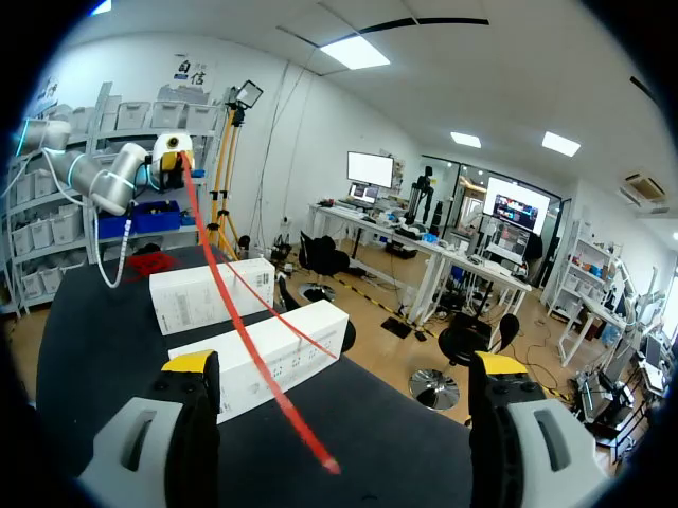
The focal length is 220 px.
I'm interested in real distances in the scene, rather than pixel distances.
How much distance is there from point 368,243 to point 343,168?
4.890ft

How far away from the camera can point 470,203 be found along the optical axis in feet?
15.890

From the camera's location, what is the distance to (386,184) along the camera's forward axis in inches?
93.34

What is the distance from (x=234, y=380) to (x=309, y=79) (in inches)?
135.22

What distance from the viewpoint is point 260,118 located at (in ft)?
7.044

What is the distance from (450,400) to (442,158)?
577.3 cm

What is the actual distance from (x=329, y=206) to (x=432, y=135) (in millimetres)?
3480

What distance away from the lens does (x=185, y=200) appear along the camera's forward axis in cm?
183.2

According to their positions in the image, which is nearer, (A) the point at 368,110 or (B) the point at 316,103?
(B) the point at 316,103

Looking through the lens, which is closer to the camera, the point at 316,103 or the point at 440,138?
the point at 316,103

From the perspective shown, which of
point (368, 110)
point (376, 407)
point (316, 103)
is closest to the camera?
point (376, 407)

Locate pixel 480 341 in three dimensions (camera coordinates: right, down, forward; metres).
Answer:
(0.822, 0.497, 1.107)

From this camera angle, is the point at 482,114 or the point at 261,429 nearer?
the point at 261,429

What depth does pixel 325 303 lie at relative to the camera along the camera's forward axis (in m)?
0.385

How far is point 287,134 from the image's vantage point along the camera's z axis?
2531mm

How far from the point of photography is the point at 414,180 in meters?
5.541

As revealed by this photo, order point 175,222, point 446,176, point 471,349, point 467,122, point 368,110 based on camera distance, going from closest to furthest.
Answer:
point 471,349
point 175,222
point 467,122
point 368,110
point 446,176

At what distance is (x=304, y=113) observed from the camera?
2.566 metres

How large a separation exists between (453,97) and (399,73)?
84.2 centimetres

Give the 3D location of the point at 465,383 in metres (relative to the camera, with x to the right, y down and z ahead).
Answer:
(0.880, 0.907, 1.268)

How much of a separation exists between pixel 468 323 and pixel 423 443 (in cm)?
211.9

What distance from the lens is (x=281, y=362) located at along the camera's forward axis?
0.271 m

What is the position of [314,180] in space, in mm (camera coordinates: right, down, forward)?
(-457, -1177, 3171)
